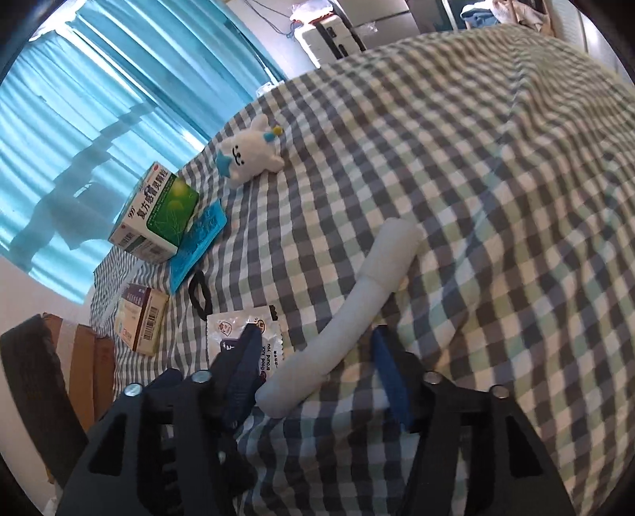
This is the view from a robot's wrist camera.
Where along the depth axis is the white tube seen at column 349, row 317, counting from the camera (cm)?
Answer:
11.2 centimetres
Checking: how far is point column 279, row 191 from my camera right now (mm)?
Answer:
190 millimetres
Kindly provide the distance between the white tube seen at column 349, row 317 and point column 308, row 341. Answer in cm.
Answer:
3.1 centimetres
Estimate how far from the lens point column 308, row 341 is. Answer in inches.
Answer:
5.1 inches
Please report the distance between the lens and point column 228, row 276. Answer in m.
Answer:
0.173 metres
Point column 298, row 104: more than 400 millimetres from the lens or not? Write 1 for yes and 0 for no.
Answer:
0
